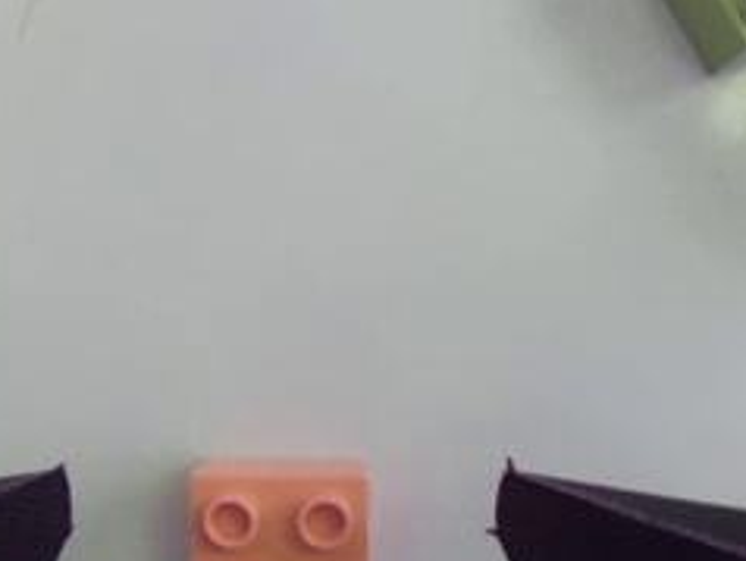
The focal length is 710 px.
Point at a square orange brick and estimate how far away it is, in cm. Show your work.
Location: (280, 550)
Edges: (189, 548), (368, 548)
Size in pixels = 368 - 189 = 179 px
Actual size ≈ 3.1 cm
Distance = focal length * actual size / size in pixels = 710 * 3.1 / 179 = 12.3 cm
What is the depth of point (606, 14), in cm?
14.0
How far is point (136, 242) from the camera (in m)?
0.143
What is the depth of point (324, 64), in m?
0.143
